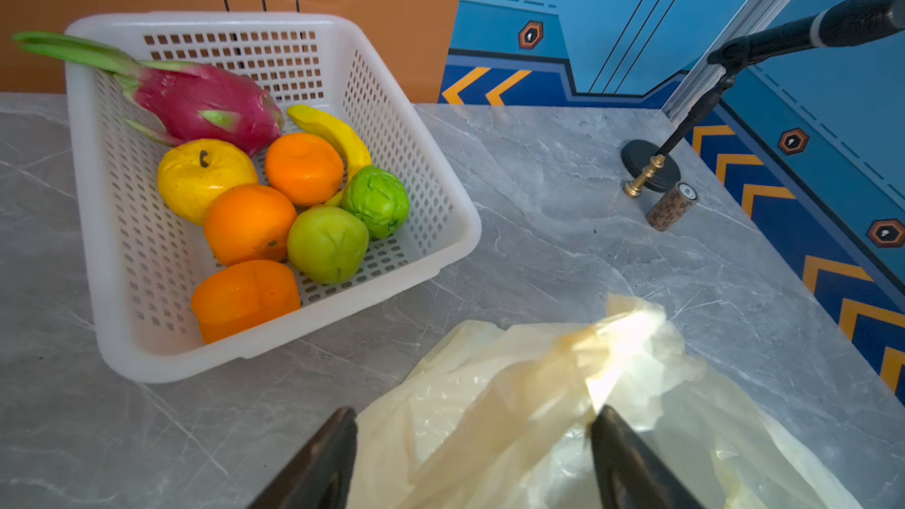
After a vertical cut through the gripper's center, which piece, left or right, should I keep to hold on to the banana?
left

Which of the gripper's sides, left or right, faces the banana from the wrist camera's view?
left

